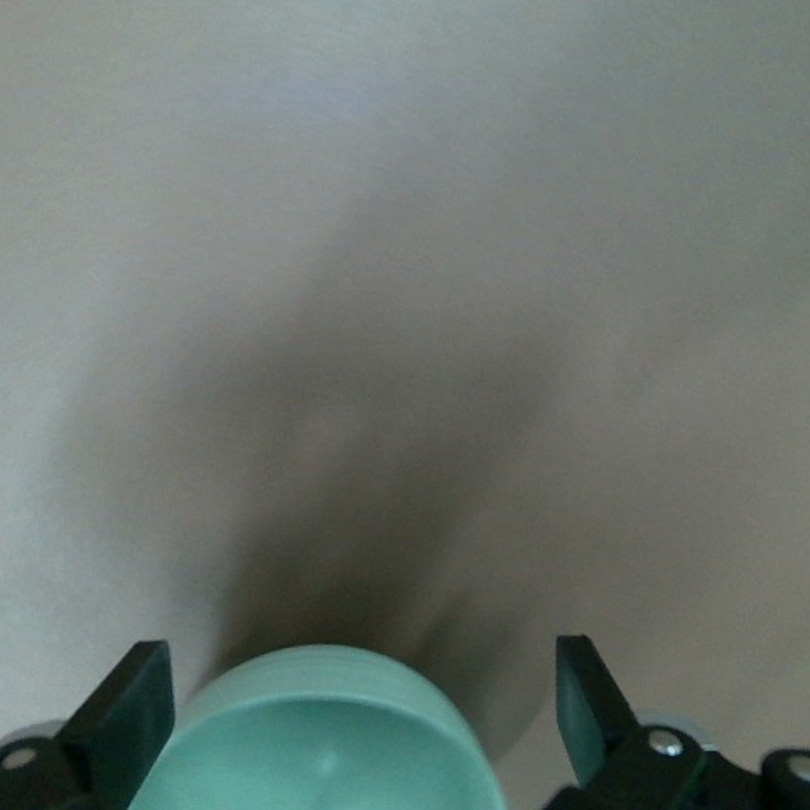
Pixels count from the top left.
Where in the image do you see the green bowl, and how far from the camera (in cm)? (314, 734), 23.0 cm
